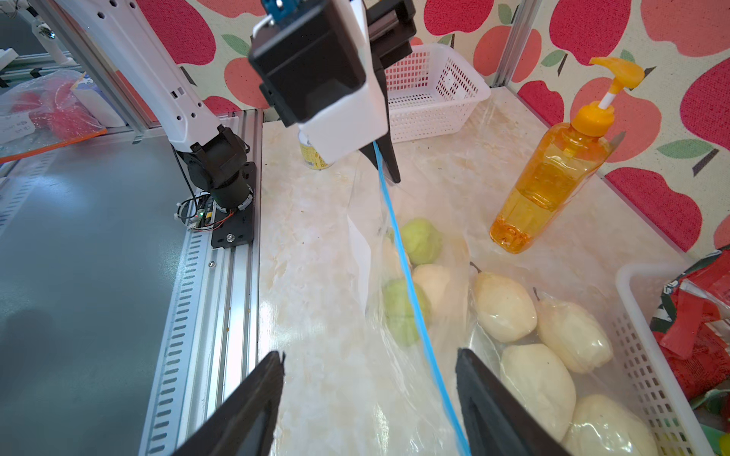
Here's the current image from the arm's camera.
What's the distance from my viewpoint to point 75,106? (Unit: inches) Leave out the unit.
23.2

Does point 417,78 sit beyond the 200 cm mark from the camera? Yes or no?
No

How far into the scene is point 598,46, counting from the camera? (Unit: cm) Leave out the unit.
54.1

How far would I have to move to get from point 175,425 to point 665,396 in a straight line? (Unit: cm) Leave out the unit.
55.4

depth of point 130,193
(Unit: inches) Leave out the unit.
20.8

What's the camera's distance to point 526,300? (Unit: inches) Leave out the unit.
12.8

